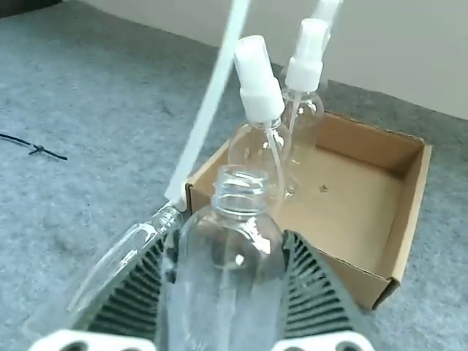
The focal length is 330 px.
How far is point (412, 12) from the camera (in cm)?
36.9
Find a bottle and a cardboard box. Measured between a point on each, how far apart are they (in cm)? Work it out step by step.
Bottle: at (228, 288), depth ~ 10.4 cm
Cardboard box: at (355, 206), depth ~ 28.5 cm
Gap across the image ~ 10.2 cm
Depth gap = 28.5 - 10.4 = 18.1 cm
Straight-line distance = sqrt(gap across the image**2 + depth gap**2) = sqrt(10.2**2 + 18.1**2) = 20.8 cm
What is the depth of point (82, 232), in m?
0.253
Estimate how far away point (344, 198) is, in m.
0.291
